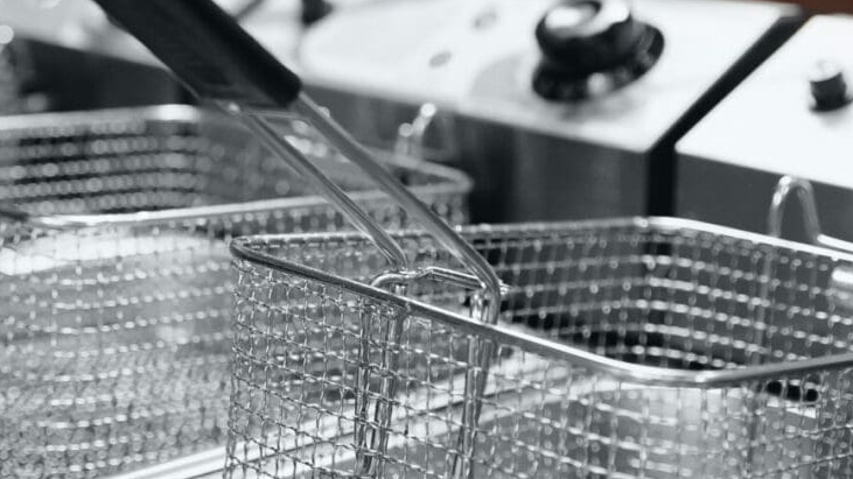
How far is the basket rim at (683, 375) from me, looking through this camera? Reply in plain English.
That's 73.5cm.
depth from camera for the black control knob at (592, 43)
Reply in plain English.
Roughly 103.9cm from the viewpoint.
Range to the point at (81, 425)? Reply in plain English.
93.2cm or so.
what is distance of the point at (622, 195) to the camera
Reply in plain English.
Approximately 101.4cm.
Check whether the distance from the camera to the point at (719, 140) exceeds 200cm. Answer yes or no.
no
